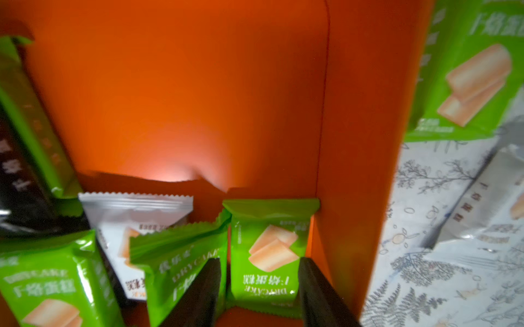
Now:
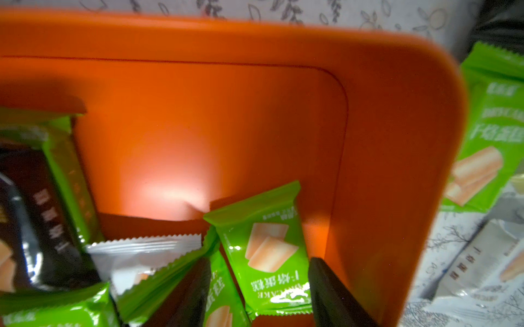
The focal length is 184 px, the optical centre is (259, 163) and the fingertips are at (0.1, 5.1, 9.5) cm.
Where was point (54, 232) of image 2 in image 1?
[9, 167]
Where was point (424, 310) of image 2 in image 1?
[426, 260]
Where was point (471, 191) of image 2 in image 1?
[473, 106]
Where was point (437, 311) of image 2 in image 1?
[440, 260]
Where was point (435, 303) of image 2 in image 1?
[437, 249]
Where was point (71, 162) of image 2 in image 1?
[24, 95]
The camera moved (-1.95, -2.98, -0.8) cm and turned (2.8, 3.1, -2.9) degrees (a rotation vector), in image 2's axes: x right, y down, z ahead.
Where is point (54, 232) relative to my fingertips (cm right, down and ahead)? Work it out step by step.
In image 1: (9, 167)
Lens distortion: small
Without the rotation = (9, 167) rotated by (-2.8, -3.1, 2.9) degrees = (-22, 163)
Shift in x = -22 - 54 = -76 px
Pixels from centre = -22 - 259 = -281 px
Depth = (focal length * move right - pixels from centre * move ahead) / shift = (184 * (-1.95) - (-281) * (-0.8)) / (-76) = (-358.8 - 224.8) / (-76) = -583.6 / (-76) = 7.7 cm
Right of the camera ~ -8.6 cm
Down from the camera ~ 2.7 cm
From the fingertips = (right, down, depth) - fingertips = (-8.6, 2.7, 7.7) - (0.1, 5.1, 9.5) = (-8.7, -2.4, -1.8) cm
Would the fingertips close on that exact spot? no
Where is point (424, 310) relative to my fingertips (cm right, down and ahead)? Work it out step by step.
In image 1: (426, 260)
Lens distortion: small, but non-square pixels can throw off triangulation
Depth by eye ~ 14.0 cm
Right of the camera ~ 12.6 cm
Down from the camera ~ 10.5 cm
From the fingertips = (right, down, depth) - fingertips = (12.6, 10.5, 14.0) - (0.1, 5.1, 9.5) = (12.5, 5.4, 4.5) cm
Would the fingertips close on that exact spot? no
